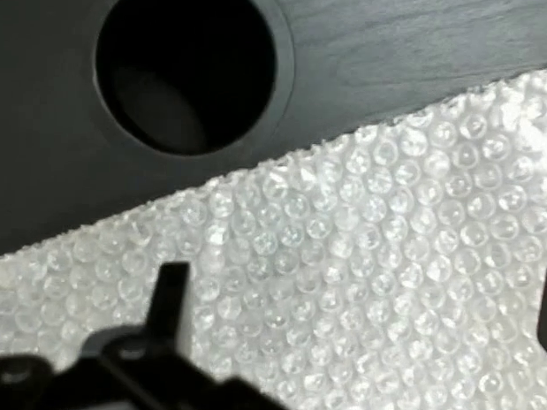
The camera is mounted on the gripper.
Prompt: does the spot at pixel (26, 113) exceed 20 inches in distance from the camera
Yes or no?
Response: No.

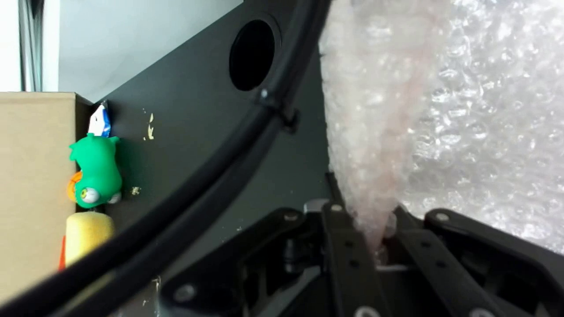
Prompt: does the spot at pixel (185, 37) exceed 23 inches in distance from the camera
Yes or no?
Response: Yes.

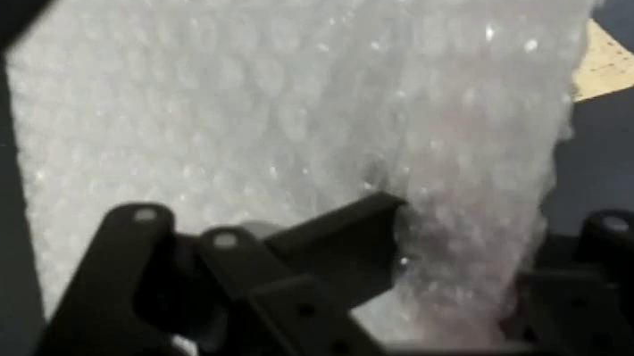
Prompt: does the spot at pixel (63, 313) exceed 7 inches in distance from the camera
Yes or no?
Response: No.

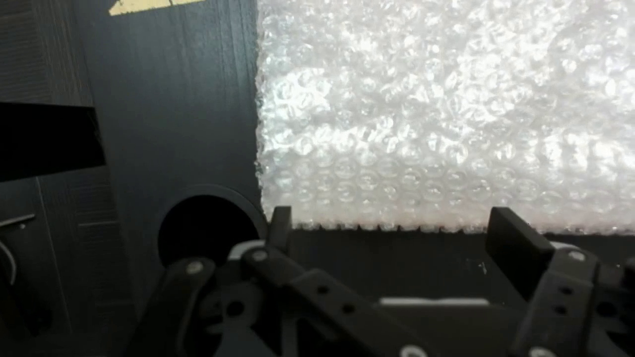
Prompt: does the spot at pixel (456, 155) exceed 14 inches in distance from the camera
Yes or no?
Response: No.

